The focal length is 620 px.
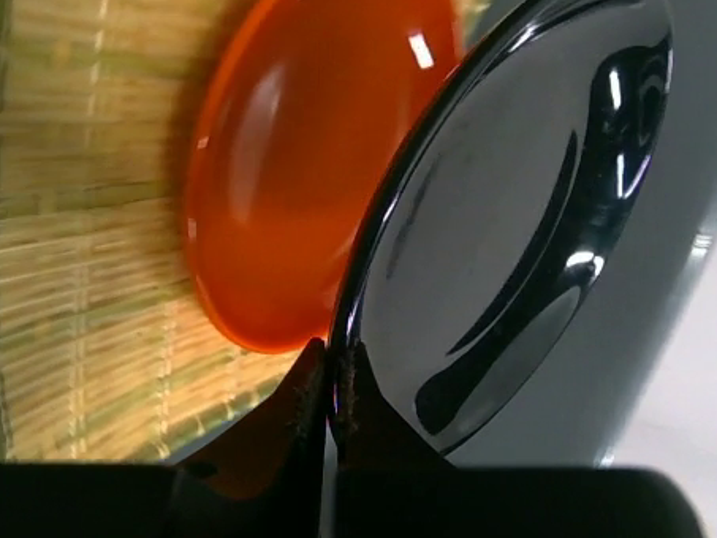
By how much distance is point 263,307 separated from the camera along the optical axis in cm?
22.5

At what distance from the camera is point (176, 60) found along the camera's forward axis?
159 mm

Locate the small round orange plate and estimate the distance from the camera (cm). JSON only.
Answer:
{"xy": [299, 157], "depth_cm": 21.0}

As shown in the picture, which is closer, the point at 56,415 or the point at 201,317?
the point at 56,415

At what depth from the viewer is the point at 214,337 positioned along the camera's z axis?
0.722 ft

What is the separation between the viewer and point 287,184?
211mm

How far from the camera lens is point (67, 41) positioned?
5.20 inches

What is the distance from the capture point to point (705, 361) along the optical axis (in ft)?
1.866

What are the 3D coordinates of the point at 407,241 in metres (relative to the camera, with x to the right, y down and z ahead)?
(0.013, -0.007, 0.160)

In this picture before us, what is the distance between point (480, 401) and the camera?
218 millimetres

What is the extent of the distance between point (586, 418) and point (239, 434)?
25.5 cm

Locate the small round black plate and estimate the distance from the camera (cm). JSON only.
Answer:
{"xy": [518, 206], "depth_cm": 19.5}

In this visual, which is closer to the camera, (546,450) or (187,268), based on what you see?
(187,268)

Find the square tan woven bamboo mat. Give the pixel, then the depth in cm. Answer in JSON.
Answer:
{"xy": [60, 206], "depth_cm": 14.7}

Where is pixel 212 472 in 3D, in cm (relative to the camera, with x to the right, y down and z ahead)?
(-1.7, 2.3, 7.1)

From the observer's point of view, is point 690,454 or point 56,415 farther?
point 690,454

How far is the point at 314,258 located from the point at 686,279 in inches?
6.47

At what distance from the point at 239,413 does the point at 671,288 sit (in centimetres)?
19.4

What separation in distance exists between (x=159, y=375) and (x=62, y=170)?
8.1cm

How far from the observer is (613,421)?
11.67 inches
